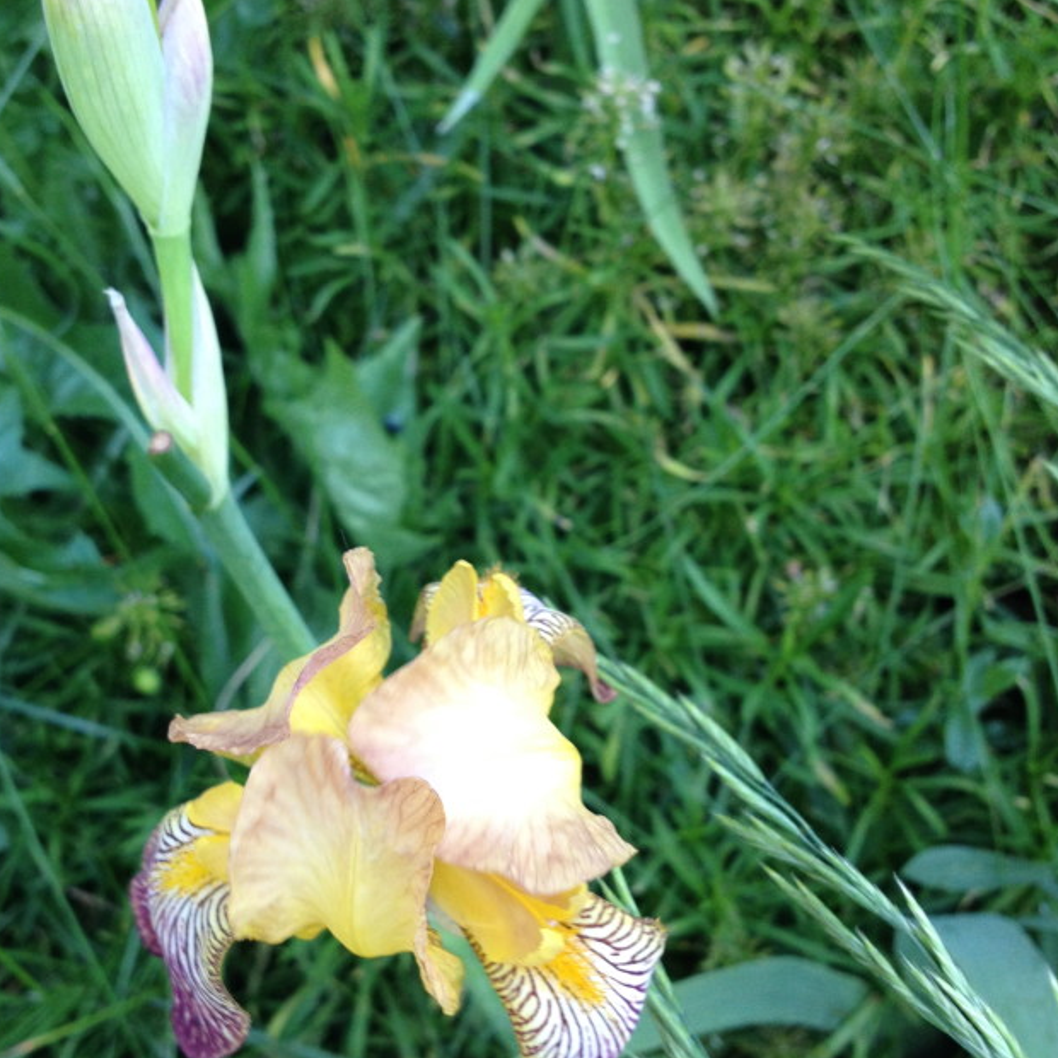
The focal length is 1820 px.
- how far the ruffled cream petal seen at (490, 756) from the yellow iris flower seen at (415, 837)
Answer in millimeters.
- 17 mm
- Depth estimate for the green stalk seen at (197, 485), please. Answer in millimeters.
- 251 mm
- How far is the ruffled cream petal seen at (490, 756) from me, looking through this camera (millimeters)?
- 228 mm
